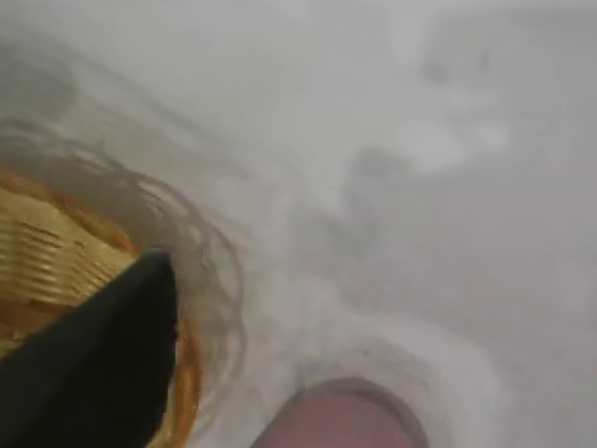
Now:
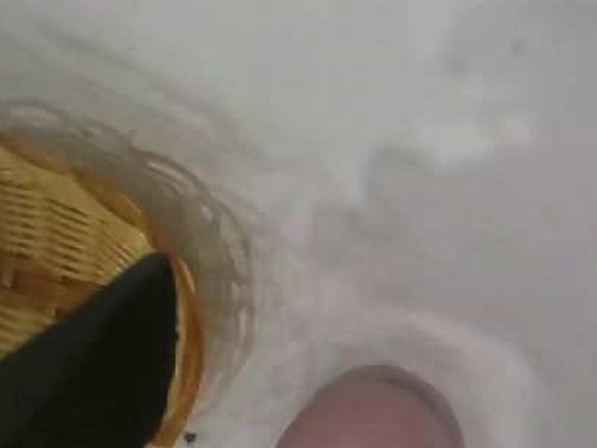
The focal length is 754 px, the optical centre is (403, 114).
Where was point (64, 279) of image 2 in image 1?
[32, 302]
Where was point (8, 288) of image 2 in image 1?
out of view
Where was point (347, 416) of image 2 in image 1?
[314, 431]
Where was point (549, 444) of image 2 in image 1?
out of view
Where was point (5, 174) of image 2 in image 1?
out of view
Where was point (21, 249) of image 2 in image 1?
out of view
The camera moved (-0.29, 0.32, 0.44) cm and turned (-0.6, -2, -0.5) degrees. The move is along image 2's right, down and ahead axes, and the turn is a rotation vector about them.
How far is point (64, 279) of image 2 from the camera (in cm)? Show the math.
In image 1: (32, 302)
Lens distortion: small
Without the rotation = (32, 302) rotated by (0.6, 2, 0.5) degrees = (63, 288)
Shift in y = 288 - 279 = 9 px, too small to triangulate
Depth by eye ~ 27.2 cm
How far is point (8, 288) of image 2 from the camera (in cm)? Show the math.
In image 1: out of view, so can't triangulate
Depth by eye ~ 27.7 cm
